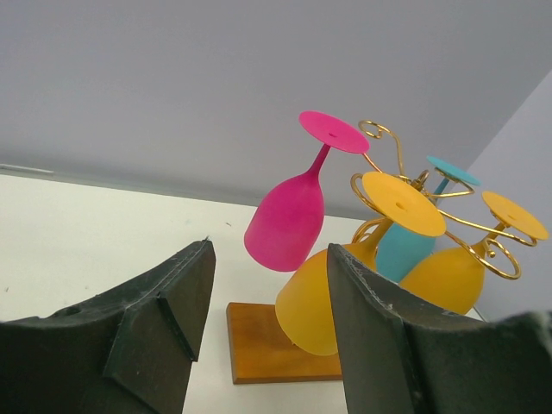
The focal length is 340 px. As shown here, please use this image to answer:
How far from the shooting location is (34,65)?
1.713 ft

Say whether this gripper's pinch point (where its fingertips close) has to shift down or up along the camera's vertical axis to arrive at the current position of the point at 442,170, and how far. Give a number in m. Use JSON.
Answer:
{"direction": "up", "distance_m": 0.066}

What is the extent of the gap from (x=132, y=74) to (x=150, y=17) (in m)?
0.10

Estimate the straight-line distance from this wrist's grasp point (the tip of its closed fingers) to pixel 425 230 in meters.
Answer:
0.14

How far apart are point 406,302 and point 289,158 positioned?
27.45 inches

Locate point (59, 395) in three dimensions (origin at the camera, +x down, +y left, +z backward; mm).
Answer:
(29, 35, -53)

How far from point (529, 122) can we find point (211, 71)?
75.2cm

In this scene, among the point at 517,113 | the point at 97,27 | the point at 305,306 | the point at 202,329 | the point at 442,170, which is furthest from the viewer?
the point at 517,113

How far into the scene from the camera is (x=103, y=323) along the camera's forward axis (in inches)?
2.43

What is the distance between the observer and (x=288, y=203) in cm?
36.0

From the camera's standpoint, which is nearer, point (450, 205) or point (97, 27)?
point (97, 27)

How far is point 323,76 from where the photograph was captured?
65.3 cm

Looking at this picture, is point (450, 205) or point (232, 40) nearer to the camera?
point (232, 40)

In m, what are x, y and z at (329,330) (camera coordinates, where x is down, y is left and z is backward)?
(0.110, -0.046, -0.307)

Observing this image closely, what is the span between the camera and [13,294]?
0.44 meters

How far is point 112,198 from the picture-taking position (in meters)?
0.64

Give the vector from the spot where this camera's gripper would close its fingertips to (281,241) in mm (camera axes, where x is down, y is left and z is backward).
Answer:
(19, -7, -224)

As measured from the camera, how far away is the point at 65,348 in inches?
1.97

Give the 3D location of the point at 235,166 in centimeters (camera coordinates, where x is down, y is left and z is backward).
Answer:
(-9.6, 9.7, -74.6)

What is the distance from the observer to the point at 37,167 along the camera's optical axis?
2.077ft

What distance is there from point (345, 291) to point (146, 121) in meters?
0.62

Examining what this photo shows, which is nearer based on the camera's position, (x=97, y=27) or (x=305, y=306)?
(x=305, y=306)

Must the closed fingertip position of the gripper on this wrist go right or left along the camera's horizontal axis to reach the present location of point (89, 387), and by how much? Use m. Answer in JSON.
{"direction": "left", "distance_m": 0.029}

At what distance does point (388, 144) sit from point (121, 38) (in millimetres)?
594

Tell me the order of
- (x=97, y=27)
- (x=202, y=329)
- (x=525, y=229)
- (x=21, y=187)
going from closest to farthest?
(x=202, y=329) → (x=525, y=229) → (x=97, y=27) → (x=21, y=187)

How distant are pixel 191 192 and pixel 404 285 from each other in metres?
0.50

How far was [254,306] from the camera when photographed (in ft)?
1.78
